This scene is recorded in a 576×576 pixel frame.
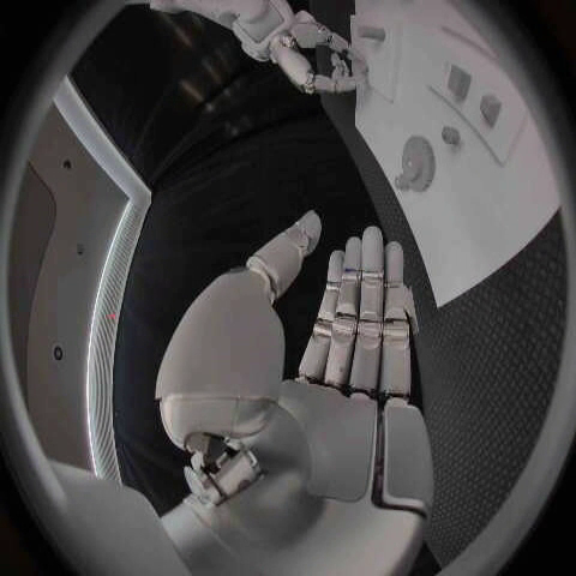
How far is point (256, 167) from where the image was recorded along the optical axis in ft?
3.167

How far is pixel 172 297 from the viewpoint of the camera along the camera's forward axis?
2.801ft

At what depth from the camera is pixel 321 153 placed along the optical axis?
0.893 m

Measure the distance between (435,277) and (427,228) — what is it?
0.056 m

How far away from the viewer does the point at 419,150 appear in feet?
0.444

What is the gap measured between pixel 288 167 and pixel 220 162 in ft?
1.972

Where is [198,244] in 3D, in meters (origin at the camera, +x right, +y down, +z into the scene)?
(-0.571, -0.219, 0.903)

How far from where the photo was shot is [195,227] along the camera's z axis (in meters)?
0.949

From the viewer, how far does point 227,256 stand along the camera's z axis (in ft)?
2.726

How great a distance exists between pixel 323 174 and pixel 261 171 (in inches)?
15.87

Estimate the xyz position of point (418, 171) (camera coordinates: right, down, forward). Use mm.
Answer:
(158, -117, 145)

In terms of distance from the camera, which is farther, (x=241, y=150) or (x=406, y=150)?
(x=241, y=150)

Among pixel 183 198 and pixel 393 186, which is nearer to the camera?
pixel 393 186

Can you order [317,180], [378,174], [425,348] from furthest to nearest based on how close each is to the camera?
1. [317,180]
2. [378,174]
3. [425,348]

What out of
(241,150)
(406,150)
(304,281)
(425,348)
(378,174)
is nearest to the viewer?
(406,150)

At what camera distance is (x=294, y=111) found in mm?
992

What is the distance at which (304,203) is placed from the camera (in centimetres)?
81.9

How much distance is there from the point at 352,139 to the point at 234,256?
0.682 m

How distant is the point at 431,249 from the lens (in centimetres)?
17.5

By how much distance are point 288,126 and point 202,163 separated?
76.8cm

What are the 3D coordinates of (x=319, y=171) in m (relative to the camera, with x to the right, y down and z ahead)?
(0.170, -0.553, 0.857)

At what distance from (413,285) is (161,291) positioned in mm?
1261

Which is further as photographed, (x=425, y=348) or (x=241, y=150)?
(x=241, y=150)
